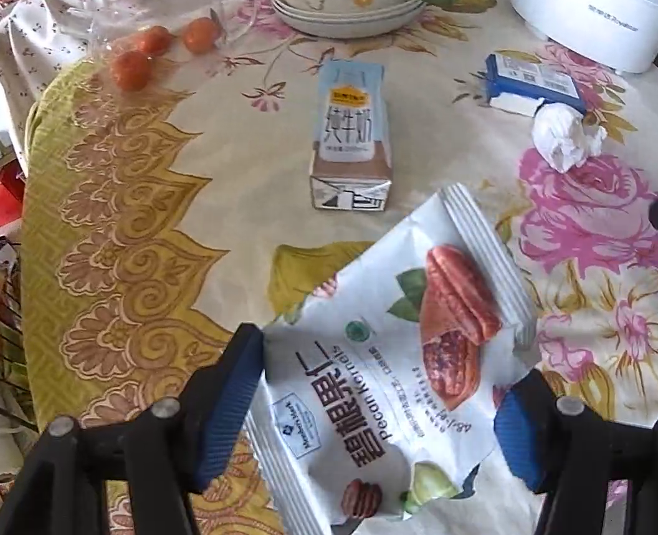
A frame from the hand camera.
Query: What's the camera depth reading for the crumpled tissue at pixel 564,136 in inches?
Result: Close to 9.1 inches.
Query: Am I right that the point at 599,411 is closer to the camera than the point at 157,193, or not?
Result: yes
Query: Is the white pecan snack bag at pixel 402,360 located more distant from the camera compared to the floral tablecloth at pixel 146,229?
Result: no
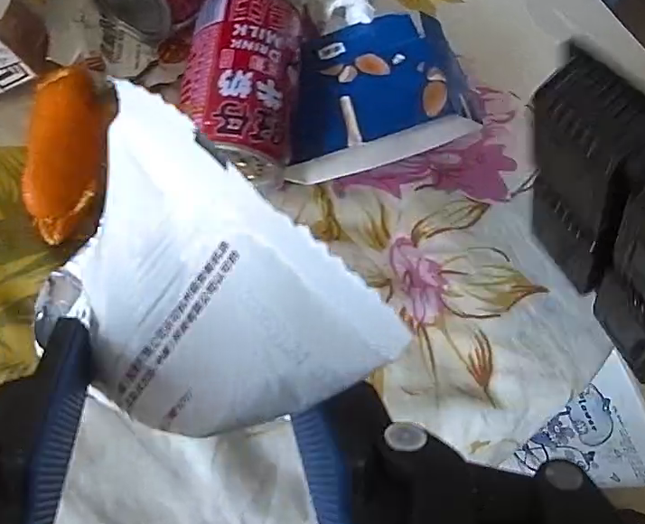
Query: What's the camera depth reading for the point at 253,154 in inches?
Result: Close to 8.2 inches.
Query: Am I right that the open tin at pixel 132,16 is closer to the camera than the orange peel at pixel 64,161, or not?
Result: no
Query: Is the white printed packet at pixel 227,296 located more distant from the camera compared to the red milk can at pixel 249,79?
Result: no
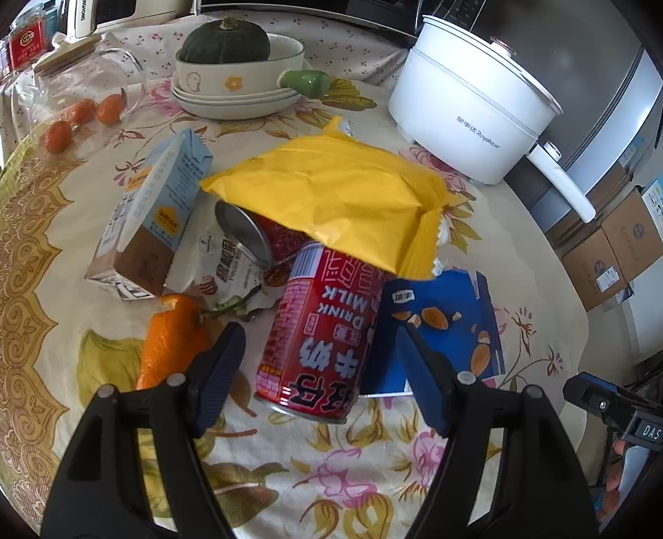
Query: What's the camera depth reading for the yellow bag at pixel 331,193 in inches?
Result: Close to 3.5 inches.
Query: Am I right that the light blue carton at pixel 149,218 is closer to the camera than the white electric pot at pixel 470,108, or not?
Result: yes
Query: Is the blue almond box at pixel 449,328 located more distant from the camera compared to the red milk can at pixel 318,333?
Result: yes
